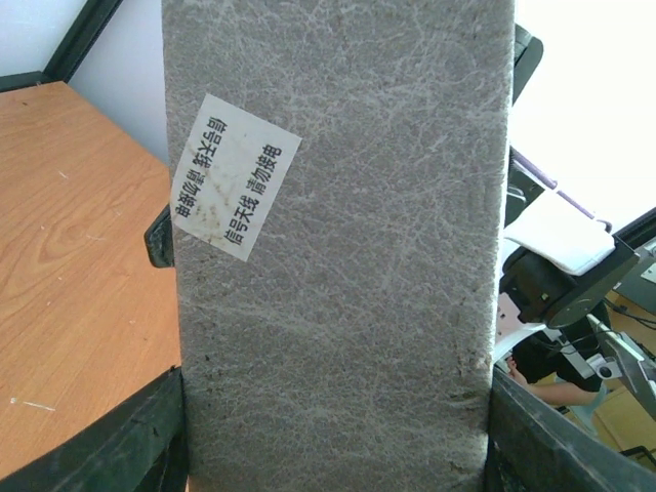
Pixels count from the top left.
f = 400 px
Edge to edge, how wide is the white label at pixel (238, 156)? A rough figure will do. Write numbers in words. Answer: Two centimetres
I want to know how far the white label at pixel (238, 156) is from the camera. A rough figure will do. Write numbers in words. Answer: Seven centimetres
